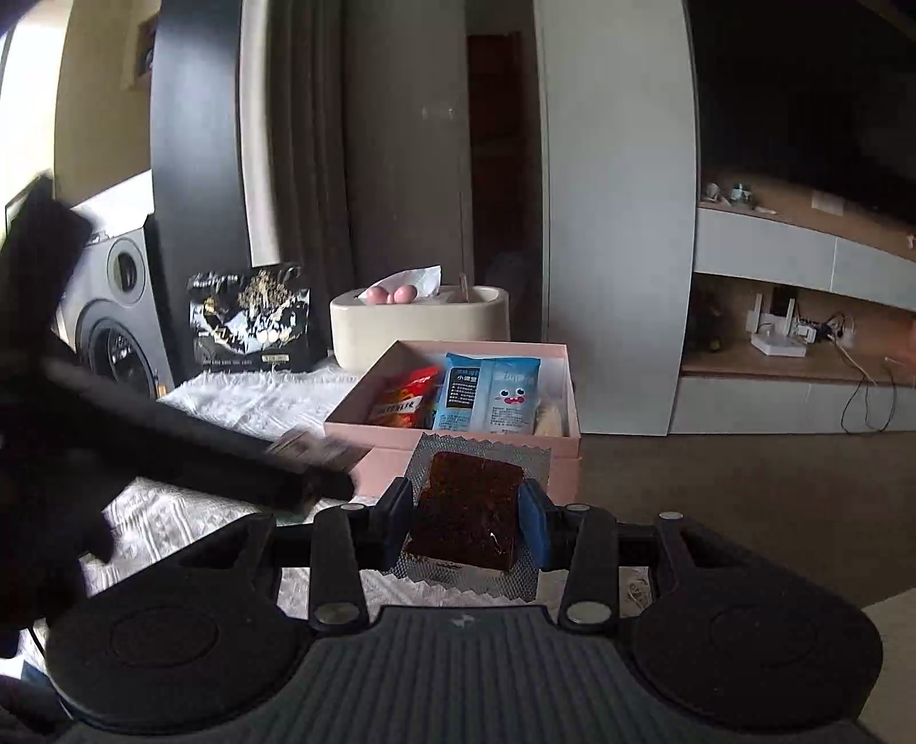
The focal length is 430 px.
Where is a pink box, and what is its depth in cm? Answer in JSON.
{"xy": [393, 445], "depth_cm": 30.8}
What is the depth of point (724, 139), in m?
0.963
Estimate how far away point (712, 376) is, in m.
1.215
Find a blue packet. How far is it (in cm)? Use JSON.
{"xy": [491, 396], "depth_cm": 36.9}
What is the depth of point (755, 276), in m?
1.058
